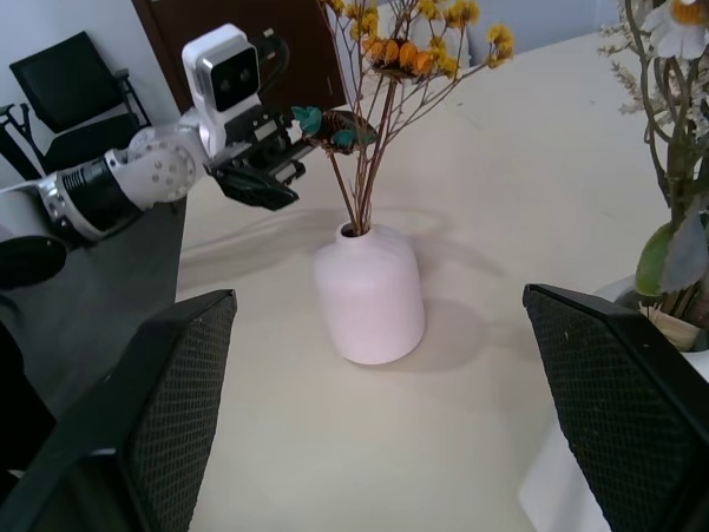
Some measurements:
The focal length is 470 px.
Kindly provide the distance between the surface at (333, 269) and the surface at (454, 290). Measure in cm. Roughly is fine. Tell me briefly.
Best guess: 13 cm.

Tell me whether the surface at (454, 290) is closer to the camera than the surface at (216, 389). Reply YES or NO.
NO.

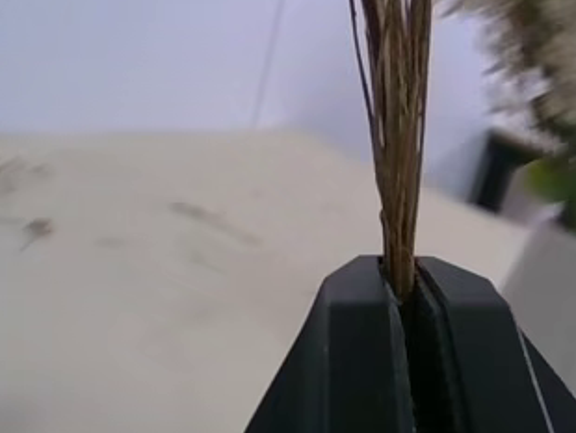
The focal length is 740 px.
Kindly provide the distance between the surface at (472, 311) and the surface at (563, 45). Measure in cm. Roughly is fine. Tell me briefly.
Best guess: 24 cm.

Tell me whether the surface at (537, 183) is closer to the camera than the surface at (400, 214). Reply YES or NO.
NO.

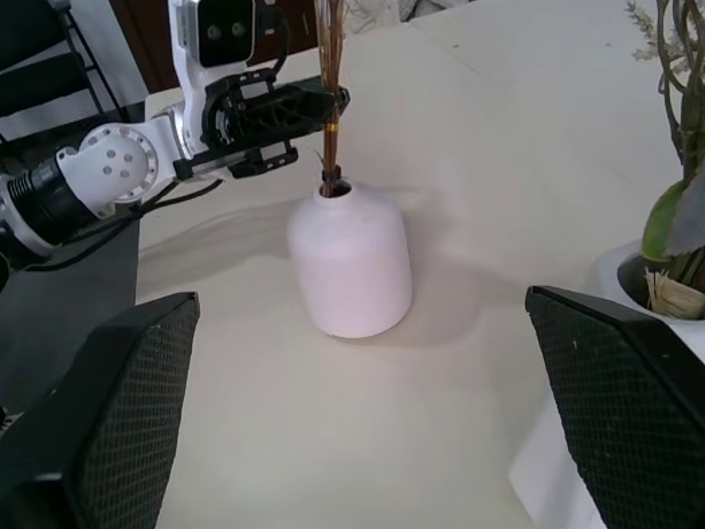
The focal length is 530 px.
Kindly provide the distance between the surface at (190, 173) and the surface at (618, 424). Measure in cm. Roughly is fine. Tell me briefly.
Best guess: 32 cm.

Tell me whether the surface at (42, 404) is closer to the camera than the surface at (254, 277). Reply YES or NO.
YES.

